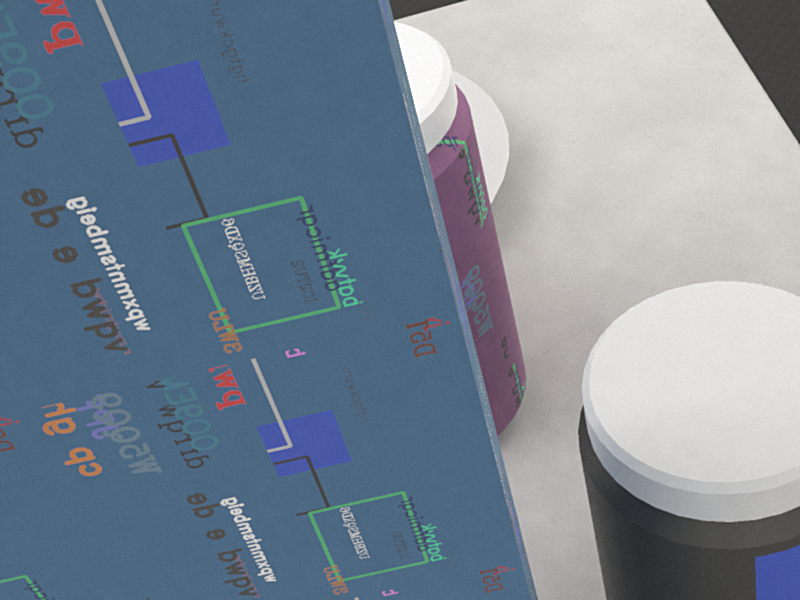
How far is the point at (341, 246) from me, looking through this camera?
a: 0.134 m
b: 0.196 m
b: 0.196 m

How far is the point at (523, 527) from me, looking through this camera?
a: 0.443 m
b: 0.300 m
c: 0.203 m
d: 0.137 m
a: 0.443 m

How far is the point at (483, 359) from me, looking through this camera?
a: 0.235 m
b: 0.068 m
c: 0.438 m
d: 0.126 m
c: 0.438 m

